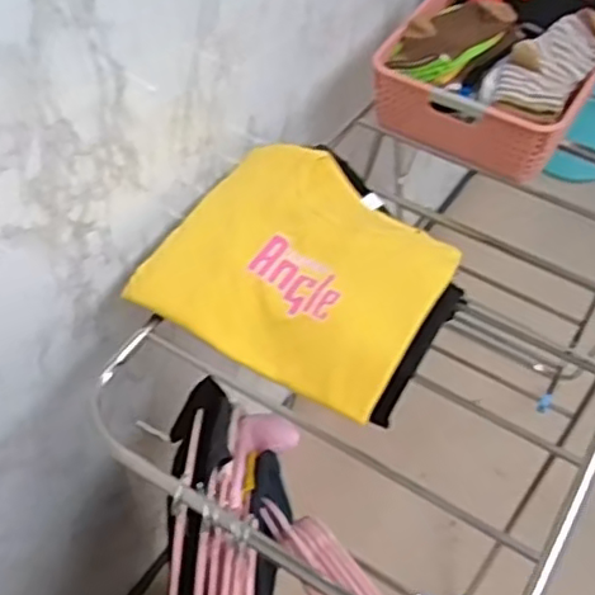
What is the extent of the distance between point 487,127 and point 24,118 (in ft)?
1.79

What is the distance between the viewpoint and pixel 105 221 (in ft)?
2.58

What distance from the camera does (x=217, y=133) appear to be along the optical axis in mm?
913

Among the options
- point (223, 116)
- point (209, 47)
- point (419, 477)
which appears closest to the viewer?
point (209, 47)

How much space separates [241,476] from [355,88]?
65.4 cm

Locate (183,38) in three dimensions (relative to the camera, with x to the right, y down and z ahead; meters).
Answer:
(-0.117, -0.263, 0.772)

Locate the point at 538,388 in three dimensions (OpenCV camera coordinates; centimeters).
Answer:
(37.8, 14.4, 118.5)

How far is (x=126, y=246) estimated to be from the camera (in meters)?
0.84

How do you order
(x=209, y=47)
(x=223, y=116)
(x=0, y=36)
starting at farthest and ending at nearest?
1. (x=223, y=116)
2. (x=209, y=47)
3. (x=0, y=36)

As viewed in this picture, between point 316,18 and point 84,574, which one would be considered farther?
point 84,574

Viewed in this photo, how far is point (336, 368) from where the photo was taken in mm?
750

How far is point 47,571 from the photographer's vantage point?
103.9 cm

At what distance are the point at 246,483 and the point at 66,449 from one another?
0.25 metres

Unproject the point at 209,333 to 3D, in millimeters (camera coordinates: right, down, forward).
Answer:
(-90, 37, 762)

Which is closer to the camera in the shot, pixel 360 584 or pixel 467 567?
pixel 360 584

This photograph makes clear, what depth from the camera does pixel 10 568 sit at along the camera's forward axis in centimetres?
92.8

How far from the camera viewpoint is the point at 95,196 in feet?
2.48

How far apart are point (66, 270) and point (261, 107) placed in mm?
344

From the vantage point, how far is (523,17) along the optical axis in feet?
3.56

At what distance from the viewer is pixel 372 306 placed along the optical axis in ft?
2.55

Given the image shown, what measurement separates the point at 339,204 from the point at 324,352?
192 millimetres

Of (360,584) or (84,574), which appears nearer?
(360,584)

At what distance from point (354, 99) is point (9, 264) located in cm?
66.9
